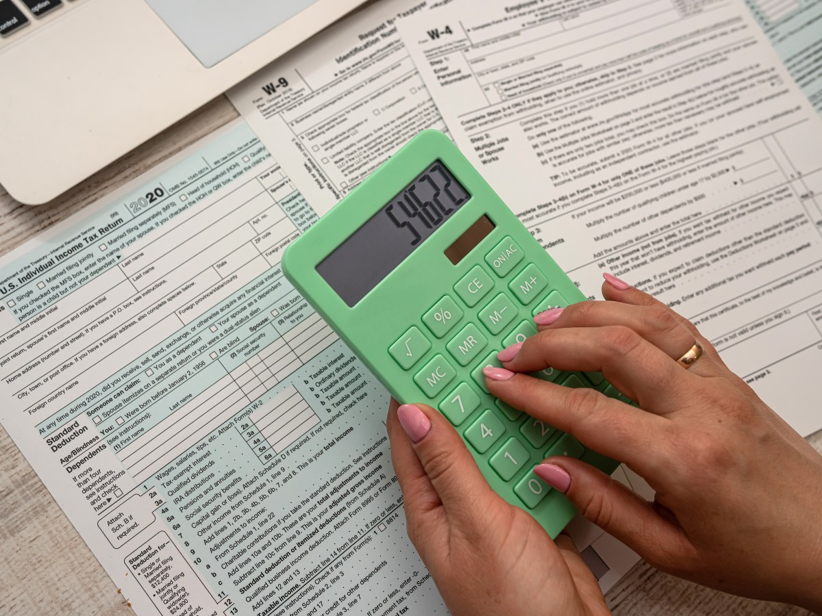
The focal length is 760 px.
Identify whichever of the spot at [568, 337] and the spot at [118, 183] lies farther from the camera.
the spot at [118, 183]
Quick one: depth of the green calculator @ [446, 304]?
31.3 centimeters
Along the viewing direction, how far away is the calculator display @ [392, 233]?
31.1 centimeters
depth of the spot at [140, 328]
34.9 centimeters
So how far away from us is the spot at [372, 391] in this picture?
35.7 centimeters
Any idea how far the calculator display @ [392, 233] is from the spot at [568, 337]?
8.3 centimeters
